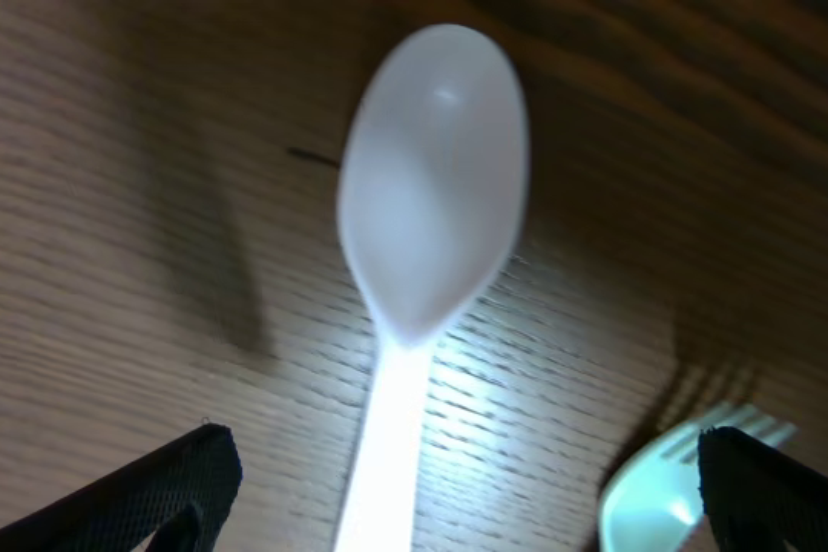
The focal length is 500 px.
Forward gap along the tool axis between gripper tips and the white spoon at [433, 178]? 0.9 in along the approach axis.
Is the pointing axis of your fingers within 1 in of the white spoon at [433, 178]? no
